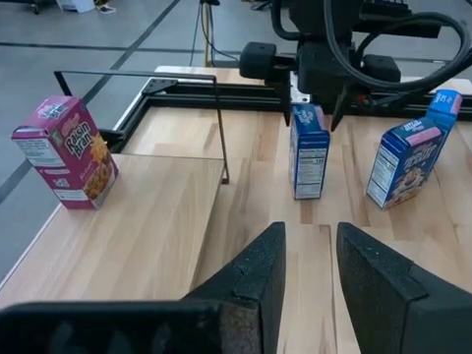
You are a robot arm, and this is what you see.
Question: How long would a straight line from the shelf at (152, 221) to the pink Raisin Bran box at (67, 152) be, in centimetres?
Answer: roughly 12.1 cm

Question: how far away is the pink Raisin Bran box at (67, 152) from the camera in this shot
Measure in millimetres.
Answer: 348 mm.

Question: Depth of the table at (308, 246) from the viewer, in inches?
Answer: It's about 16.7 in away.

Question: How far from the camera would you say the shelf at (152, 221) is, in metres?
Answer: Roughly 0.395 m from the viewpoint.

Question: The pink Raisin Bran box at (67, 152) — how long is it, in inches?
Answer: About 5.1 in, I think.

